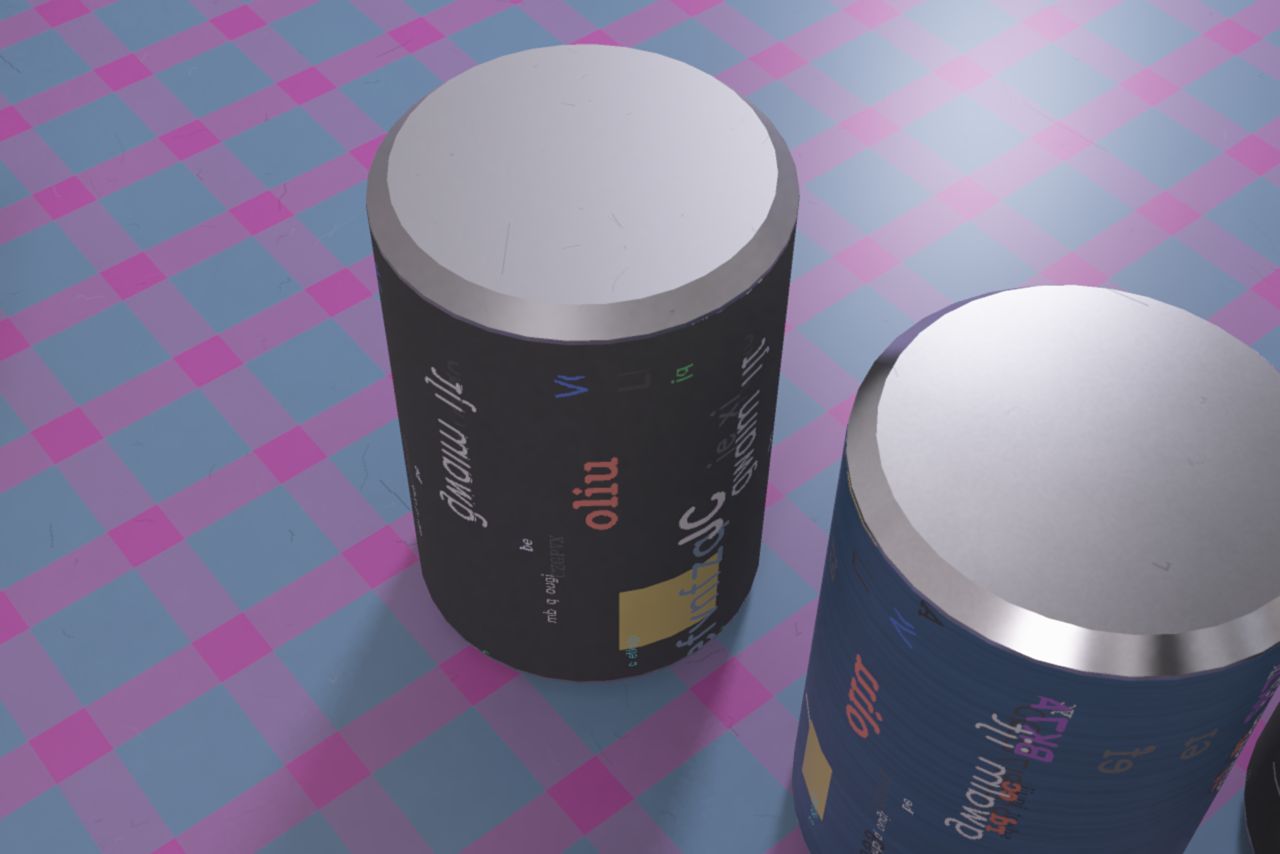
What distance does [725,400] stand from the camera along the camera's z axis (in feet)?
0.955

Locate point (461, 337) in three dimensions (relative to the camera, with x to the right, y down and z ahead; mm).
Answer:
(-29, -14, 273)

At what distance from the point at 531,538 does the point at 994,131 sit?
219 millimetres

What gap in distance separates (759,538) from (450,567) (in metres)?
0.065

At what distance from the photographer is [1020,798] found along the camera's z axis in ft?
0.840

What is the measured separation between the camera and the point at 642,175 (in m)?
0.285

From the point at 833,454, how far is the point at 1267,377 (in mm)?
142

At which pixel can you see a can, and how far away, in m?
(585, 350), 0.268 m

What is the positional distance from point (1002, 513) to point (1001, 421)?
1.7 centimetres

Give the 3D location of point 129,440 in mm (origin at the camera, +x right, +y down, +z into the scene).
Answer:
(-117, 3, 389)

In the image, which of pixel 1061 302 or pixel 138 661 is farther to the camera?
pixel 138 661

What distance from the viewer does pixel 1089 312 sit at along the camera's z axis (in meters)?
0.265

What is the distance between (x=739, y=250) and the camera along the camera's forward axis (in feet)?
0.898

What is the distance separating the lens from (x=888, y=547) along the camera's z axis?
240 millimetres

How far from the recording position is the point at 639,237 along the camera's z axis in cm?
27.5

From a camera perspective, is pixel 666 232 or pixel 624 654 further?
pixel 624 654

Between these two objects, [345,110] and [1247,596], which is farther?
[345,110]

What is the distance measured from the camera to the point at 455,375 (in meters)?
0.282
